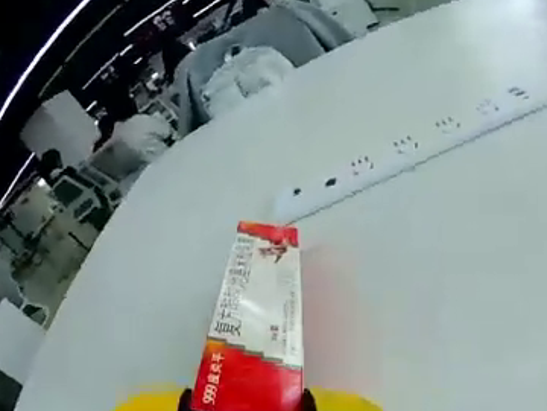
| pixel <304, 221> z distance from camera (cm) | 25.1 |
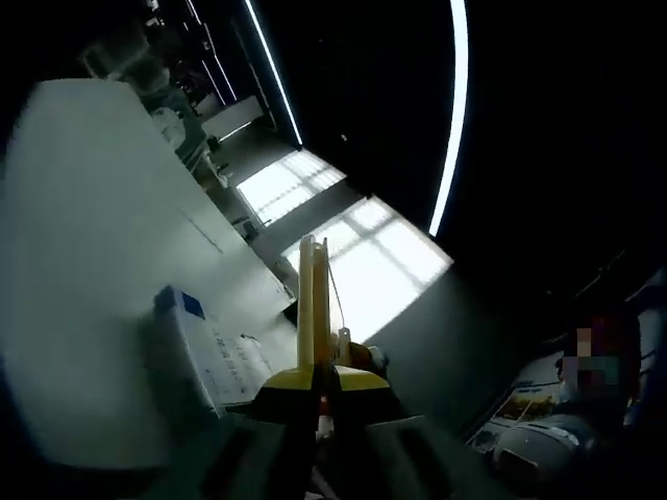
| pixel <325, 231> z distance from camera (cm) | 328.0 |
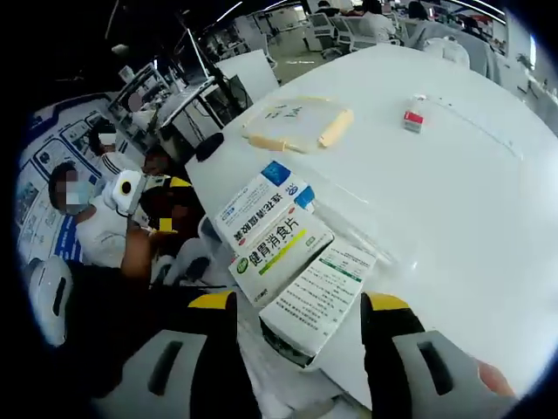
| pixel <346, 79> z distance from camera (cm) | 44.3 |
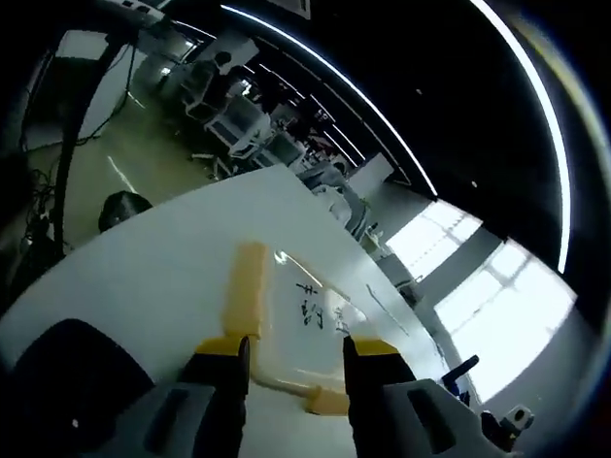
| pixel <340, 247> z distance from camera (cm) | 62.2 |
